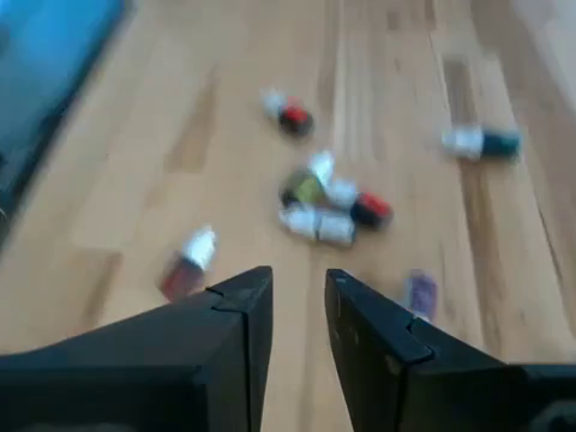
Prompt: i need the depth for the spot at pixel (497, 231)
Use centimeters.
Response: about 24.3 centimeters

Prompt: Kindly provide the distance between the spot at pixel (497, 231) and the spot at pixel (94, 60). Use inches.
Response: about 14.9 inches

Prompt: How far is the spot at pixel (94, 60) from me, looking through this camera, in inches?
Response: about 14.6 inches

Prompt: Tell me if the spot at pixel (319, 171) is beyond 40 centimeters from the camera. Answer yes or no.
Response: no

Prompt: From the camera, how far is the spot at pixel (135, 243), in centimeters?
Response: about 25.6 centimeters

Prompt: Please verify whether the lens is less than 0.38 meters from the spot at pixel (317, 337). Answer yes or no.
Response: yes

